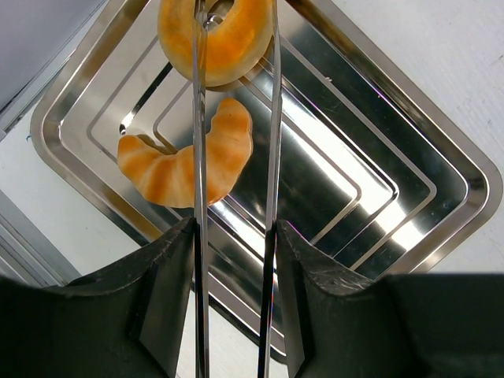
Q1. how much to nudge the hand left or right for the tray at pixel <378, 157>
1: left: 11.7 cm
2: right: 11.7 cm
A1. 2

Q2. For alignment with the croissant-shaped bread at pixel <189, 161>, would you move the gripper left or right?
1: left
2: right
A2. 1

Q3. Robot, how far forward along the gripper's axis is the tray at pixel <378, 157> from your fingertips?
1: 10.7 cm
2: 5.1 cm
A3. 1

